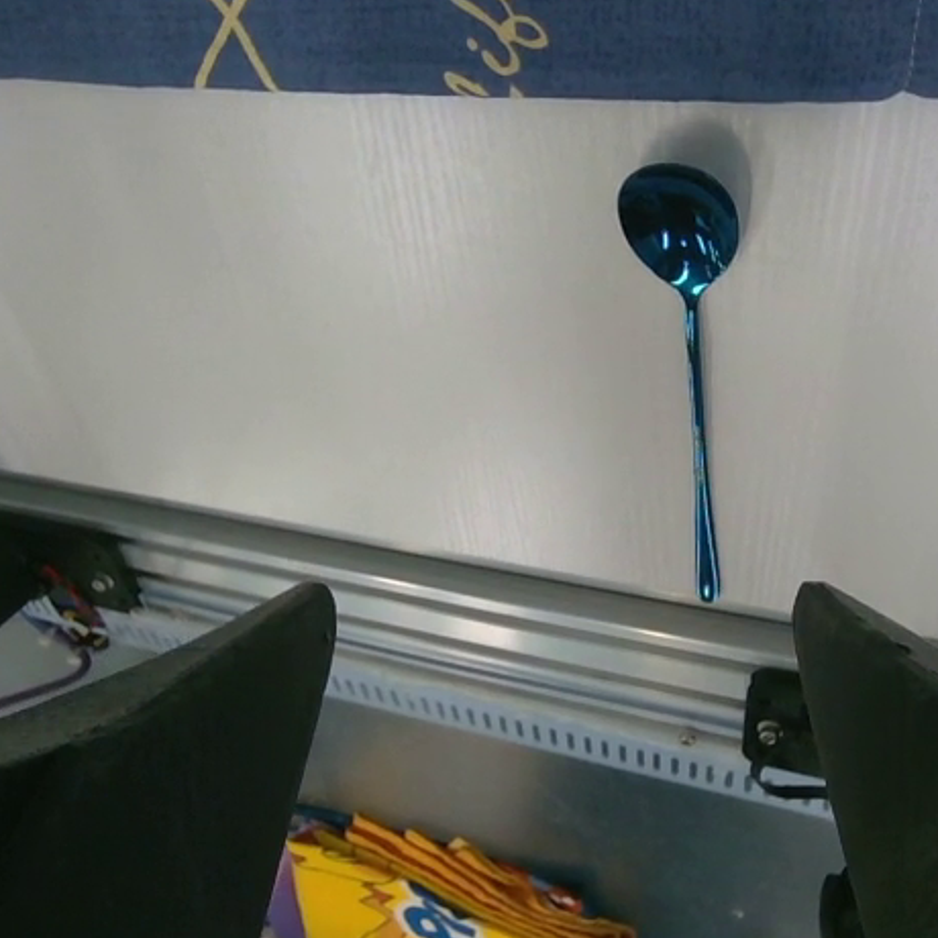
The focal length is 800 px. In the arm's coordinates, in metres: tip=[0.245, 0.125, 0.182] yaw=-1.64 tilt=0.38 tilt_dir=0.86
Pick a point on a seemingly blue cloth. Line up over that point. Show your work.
Seemingly blue cloth: at (537, 41)
Spot straight below the gripper: (709, 276)
Error right in the picture ≈ -0.062 m
Error up in the picture ≈ 0.066 m
Picture right, in the arm's axes = (cos(yaw), sin(yaw)) = (cos(-1.64), sin(-1.64)) = (-0.069, -0.998)
Picture up, in the arm's axes = (-sin(yaw), cos(yaw)) = (0.998, -0.069)
Move = error right × picture right + error up × picture up = -0.062 × (-0.069, -0.998) + 0.066 × (0.998, -0.069) = (0.070, 0.057) m
Target = tip + move = (0.245, 0.125) + (0.070, 0.057) = (0.315, 0.182) m
Distance to move = √(0.070² + 0.057²) = 0.090 m
Lined up before moving (within 0.02 m)? 0.090 ≥ 0.02, so no
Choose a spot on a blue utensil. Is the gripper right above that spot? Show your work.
Blue utensil: at (678, 215)
Spot straight below the gripper: (709, 276)
Error right in the picture ≈ -0.011 m
Error up in the picture ≈ 0.022 m
Picture right, in the arm's axes = (cos(yaw), sin(yaw)) = (cos(-1.64), sin(-1.64)) = (-0.069, -0.998)
Picture up, in the arm's axes = (-sin(yaw), cos(yaw)) = (0.998, -0.069)
Move = error right × picture right + error up × picture up = -0.011 × (-0.069, -0.998) + 0.022 × (0.998, -0.069) = (0.023, 0.009) m
Target = tip + move = (0.245, 0.125) + (0.023, 0.009) = (0.268, 0.134) m
Distance to move = √(0.023² + 0.009²) = 0.025 m
Lined up (within 0.02 m)? 0.025 ≥ 0.02, so no
